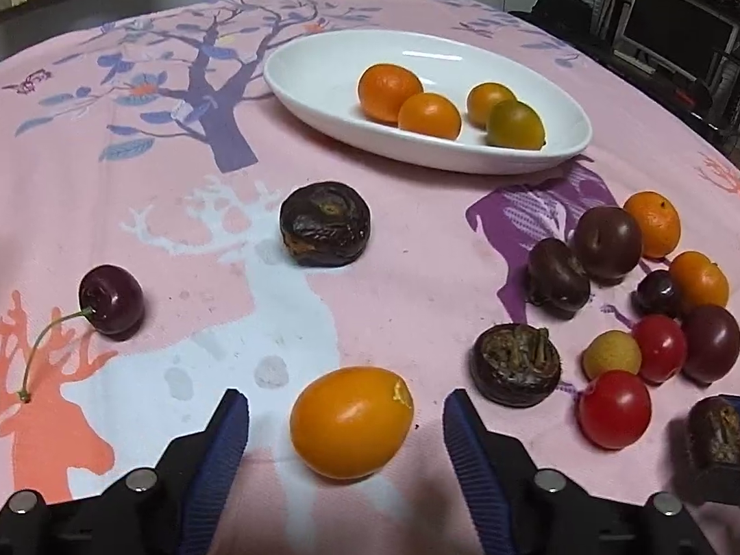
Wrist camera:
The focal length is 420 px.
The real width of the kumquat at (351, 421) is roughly 3.9cm.
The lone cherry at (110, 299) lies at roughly 14.9cm from the camera.
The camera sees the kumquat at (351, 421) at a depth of 11.6cm.
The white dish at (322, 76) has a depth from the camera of 32.3cm.
